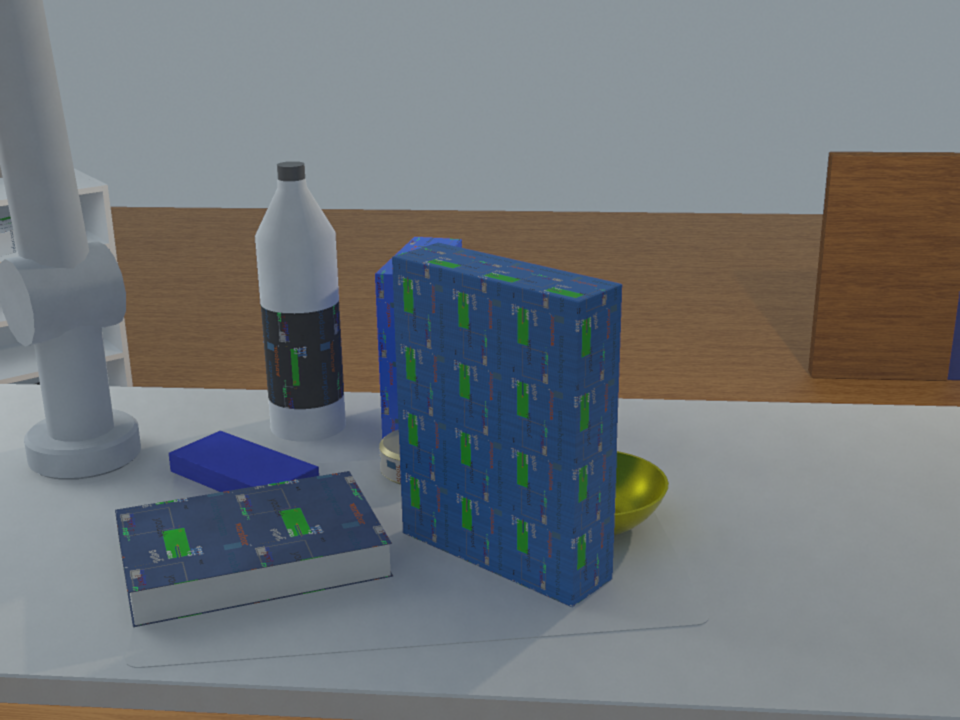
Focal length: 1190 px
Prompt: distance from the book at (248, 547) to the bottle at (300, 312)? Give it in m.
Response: ~0.33 meters

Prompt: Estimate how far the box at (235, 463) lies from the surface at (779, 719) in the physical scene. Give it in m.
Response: ~0.62 meters

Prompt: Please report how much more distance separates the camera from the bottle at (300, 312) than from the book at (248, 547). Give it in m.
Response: ~0.24 meters

